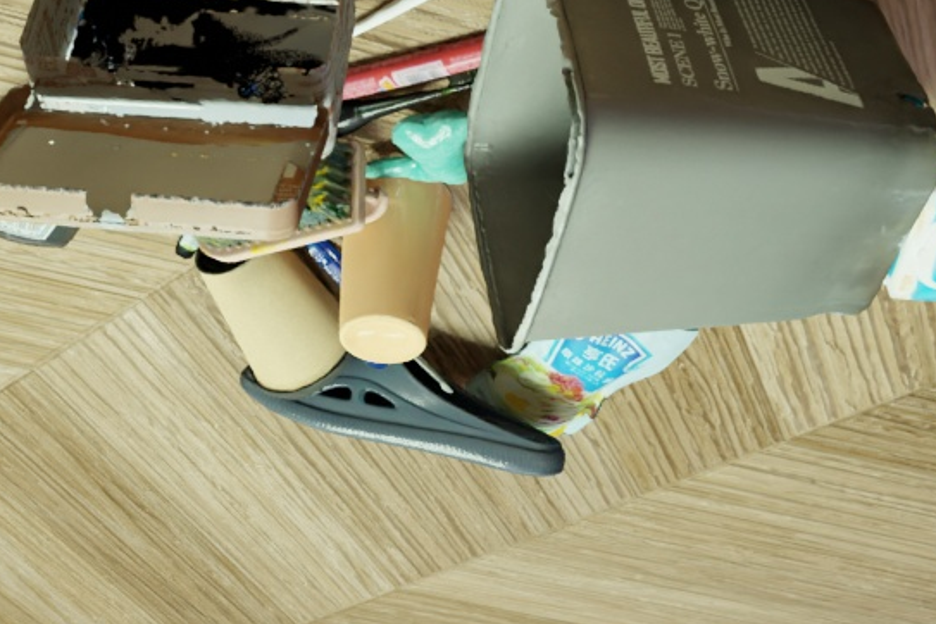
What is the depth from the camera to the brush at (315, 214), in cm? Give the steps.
Opposite edges: (202, 255), (364, 140)
True span parallel to the image plane ≈ 13.5 cm
Span in pixels = √((364 − 202)² + (255 − 140)²) = 199 px
Focal length ≈ 1580 px
Distance from the camera = focal length × true span ÷ span in pixels = 1580 × 13.5 ÷ 199 = 107.2 cm
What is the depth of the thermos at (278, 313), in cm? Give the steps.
Opposite edges: (198, 255), (338, 364)
True span parallel to the image plane ≈ 13.3 cm
Span in pixels = √((338 − 198)² + (364 − 255)²) = 177 px
Distance from the camera = focal length × true span ÷ span in pixels = 1580 × 13.3 ÷ 177 = 118.7 cm
